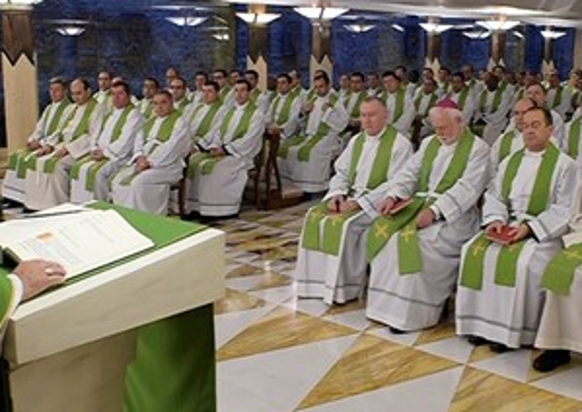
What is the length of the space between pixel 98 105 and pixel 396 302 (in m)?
6.04

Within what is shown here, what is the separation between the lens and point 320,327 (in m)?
5.51

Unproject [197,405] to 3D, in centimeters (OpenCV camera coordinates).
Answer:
(-31, 66, 271)

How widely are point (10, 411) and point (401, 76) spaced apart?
39.5 ft

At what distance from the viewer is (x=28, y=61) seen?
13.0m

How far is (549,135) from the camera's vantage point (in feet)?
17.6

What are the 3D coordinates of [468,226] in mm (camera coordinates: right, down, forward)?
(1295, 148, 5822)

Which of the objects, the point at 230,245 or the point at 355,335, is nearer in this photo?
the point at 355,335

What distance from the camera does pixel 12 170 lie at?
10401mm

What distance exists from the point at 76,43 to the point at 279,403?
12.5m

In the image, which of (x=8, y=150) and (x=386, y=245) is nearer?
(x=386, y=245)

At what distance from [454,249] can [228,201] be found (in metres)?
4.21

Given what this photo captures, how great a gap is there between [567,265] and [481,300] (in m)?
0.66

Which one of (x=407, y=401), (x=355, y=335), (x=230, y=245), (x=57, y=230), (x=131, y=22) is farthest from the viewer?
(x=131, y=22)

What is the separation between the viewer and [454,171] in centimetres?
577

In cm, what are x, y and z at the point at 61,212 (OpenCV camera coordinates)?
(-67, 2, 237)

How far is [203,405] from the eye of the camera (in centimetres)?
270

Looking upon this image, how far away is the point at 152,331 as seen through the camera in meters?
2.80

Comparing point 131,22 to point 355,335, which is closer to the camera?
point 355,335

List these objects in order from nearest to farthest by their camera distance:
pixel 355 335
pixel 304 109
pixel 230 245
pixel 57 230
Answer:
pixel 57 230 → pixel 355 335 → pixel 230 245 → pixel 304 109

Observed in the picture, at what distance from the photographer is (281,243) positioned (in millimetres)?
8012

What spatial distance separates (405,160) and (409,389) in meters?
2.24

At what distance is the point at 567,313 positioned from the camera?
4.64 meters
